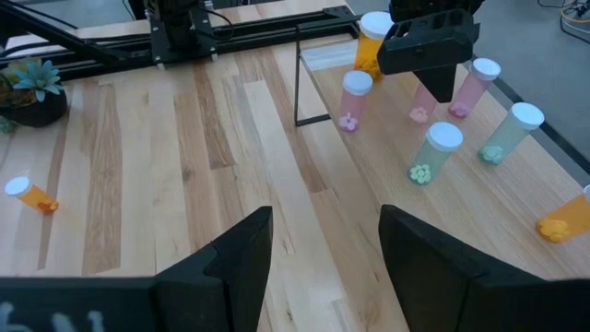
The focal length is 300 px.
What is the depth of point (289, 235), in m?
0.406
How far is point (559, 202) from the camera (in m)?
0.276
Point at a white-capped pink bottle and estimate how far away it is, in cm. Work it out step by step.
Pixel: (486, 69)
Edges: (459, 117), (490, 60)
Apparent size = √((490 - 459)² + (117 - 60)²) = 65 px
Physical size ≈ 6.4 cm
Depth = focal length · physical size / apparent size = 300 · 6.4 / 65 = 29.5 cm
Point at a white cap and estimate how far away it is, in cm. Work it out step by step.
Pixel: (443, 134)
Edges: (428, 129), (460, 144)
Apparent size = √((460 - 428)² + (144 - 129)²) = 35 px
Physical size ≈ 2.7 cm
Depth = focal length · physical size / apparent size = 300 · 2.7 / 35 = 23.1 cm
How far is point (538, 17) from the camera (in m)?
2.355
